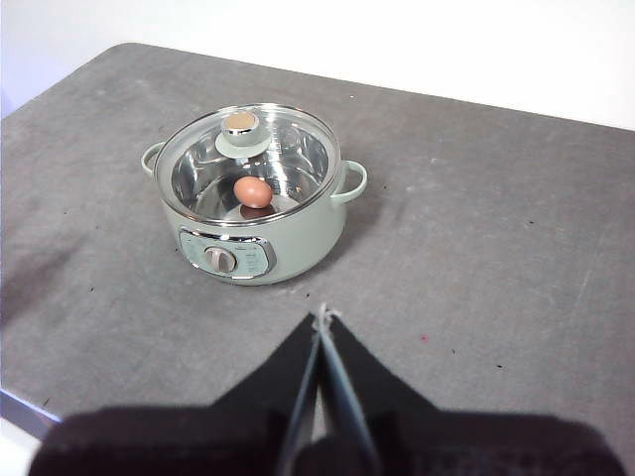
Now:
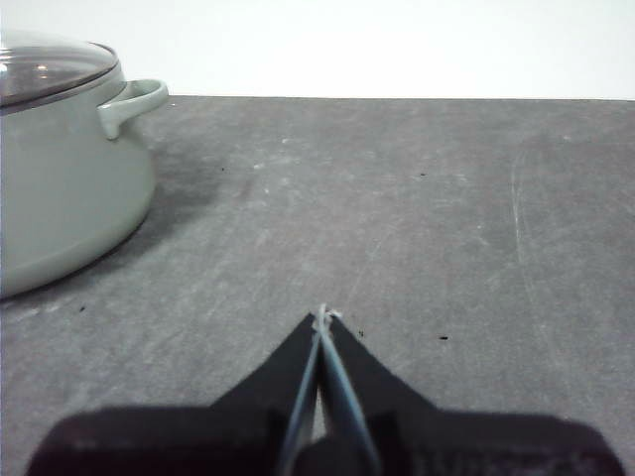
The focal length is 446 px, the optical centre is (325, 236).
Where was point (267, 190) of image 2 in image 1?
[414, 217]
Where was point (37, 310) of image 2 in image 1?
[286, 291]
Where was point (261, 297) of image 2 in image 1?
[401, 311]
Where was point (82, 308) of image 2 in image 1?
[307, 295]
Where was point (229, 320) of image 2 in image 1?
[383, 323]
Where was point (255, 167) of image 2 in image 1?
[408, 189]
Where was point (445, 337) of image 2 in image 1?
[501, 366]
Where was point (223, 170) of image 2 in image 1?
[385, 188]
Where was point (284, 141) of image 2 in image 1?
[432, 160]
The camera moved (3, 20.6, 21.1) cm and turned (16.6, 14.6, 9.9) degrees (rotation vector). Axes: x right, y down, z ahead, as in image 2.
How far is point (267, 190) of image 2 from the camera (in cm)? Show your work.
In image 1: (414, 217)
Lens distortion: small
Without the rotation = (414, 217) rotated by (-16.6, -14.6, -9.9) degrees = (307, 342)
Shift in y = 342 - 190 = 152 px
Pixels from centre = 342 - 236 = 106 px
Depth = (focal length * move down - pixels from centre * move ahead) / shift = (446 * 20.6 - 106 * 21.1) / 152 = (9187.6 - 2236.6) / 152 = 6951 / 152 = 45.7 cm
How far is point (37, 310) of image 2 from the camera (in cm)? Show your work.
In image 1: (286, 291)
Lens distortion: small
Without the rotation = (286, 291) rotated by (-16.6, -14.6, -9.9) degrees = (181, 457)
Shift in y = 457 - 310 = 147 px
Pixels from centre = 457 - 236 = 221 px
Depth = (focal length * move down - pixels from centre * move ahead) / shift = (446 * 20.6 - 221 * 21.1) / 147 = (9187.6 - 4663.1) / 147 = 4524.5 / 147 = 30.8 cm
